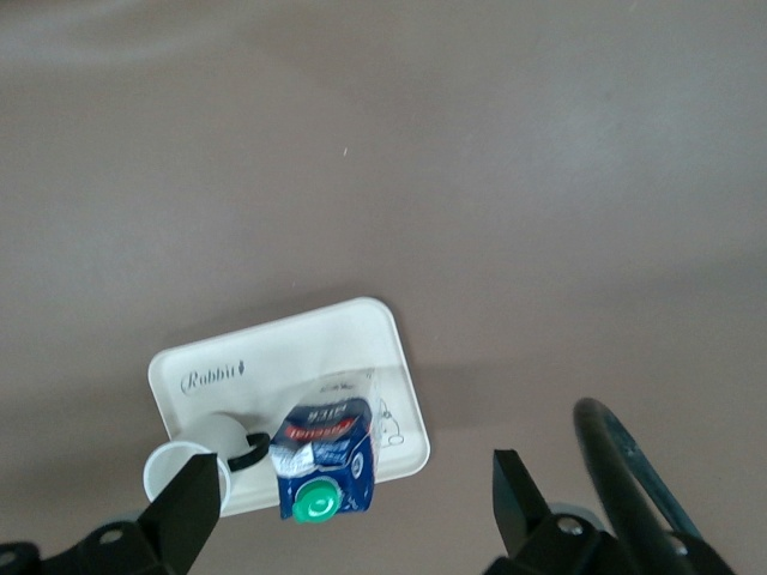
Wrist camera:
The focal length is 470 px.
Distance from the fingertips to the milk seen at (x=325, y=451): 0.205 m.
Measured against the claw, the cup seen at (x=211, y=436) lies left.
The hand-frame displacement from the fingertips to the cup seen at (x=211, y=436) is 0.179 m left, 0.142 m down and 0.333 m forward.
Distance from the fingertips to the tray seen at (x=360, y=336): 0.372 m.
